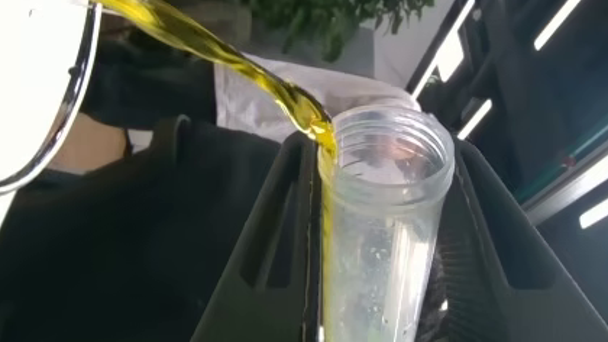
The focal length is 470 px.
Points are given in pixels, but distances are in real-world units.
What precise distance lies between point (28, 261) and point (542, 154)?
14.636 feet

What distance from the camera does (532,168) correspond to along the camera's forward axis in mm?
4277

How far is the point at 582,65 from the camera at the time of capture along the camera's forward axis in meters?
3.87

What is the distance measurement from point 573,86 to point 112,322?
4400 millimetres

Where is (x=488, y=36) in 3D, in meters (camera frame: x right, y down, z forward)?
(2.185, -1.583, 5.377)

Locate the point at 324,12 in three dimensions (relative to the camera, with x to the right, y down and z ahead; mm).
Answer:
(135, -987, 2916)

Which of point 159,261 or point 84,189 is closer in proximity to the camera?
point 159,261

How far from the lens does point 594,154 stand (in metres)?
3.00

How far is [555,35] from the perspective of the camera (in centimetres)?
428.2

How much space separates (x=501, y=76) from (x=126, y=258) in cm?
523.0

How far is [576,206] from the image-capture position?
12.443 ft

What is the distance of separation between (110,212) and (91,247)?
1.62 inches

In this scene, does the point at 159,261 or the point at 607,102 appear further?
the point at 607,102

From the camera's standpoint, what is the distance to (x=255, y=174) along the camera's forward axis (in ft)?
1.85

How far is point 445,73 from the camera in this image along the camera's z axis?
238.48 inches

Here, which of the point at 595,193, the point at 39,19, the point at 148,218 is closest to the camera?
the point at 39,19

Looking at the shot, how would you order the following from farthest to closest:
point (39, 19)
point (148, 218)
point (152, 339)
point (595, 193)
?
point (595, 193), point (148, 218), point (152, 339), point (39, 19)

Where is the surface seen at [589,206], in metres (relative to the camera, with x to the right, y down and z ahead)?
(2.297, 0.286, 3.589)

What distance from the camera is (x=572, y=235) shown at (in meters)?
3.98

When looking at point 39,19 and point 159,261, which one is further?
point 159,261

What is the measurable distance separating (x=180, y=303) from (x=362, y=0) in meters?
2.79

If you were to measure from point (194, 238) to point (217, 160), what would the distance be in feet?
0.34

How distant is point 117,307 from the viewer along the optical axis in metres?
0.46
